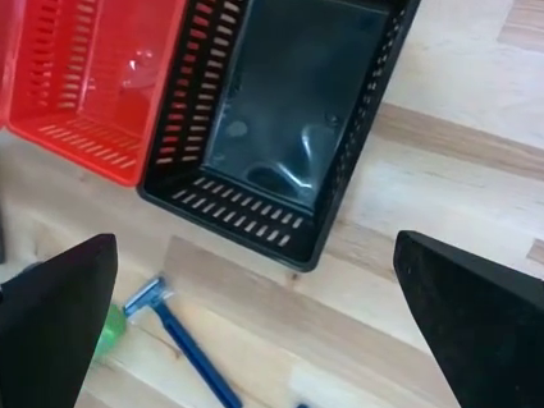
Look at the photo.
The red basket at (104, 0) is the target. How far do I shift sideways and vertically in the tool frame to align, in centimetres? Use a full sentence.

To center the red basket at (104, 0) on the tool axis, the gripper moves 9.7 centimetres left and 7.5 centimetres up.

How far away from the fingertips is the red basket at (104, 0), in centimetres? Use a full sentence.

The straight-line distance between the gripper tips and the red basket at (104, 0) is 25.8 centimetres.

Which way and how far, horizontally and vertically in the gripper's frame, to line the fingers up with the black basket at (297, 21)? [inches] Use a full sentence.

In the tool frame, pointing the fingers straight at the black basket at (297, 21) calls for a shift of 1.3 inches right and 2.4 inches up.

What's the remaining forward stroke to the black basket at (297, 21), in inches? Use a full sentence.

In the gripper's forward direction, the gap from the tips to the black basket at (297, 21) measures 6.6 inches.

